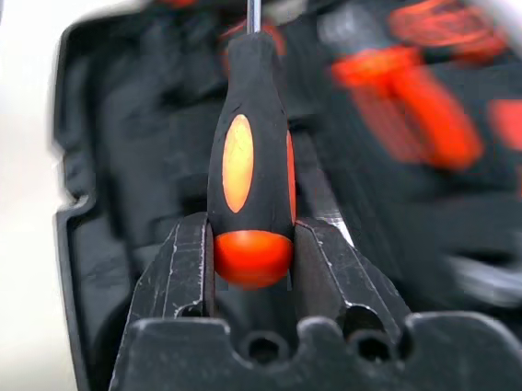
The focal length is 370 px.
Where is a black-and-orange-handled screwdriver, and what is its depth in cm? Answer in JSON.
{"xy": [251, 189], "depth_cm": 9.7}
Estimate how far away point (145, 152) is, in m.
0.19
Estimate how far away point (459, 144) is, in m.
0.19
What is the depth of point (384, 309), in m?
0.06
